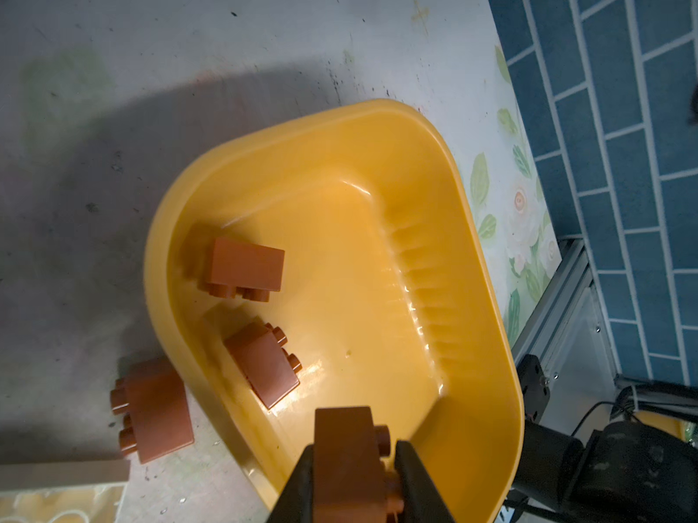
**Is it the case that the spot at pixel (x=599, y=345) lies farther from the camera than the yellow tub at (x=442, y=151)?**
yes

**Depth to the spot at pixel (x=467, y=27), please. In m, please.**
0.304 m

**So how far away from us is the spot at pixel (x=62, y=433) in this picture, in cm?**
12.4 cm

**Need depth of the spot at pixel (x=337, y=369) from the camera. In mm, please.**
194 mm

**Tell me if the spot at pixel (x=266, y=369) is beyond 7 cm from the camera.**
yes

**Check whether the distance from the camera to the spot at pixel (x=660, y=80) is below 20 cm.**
no

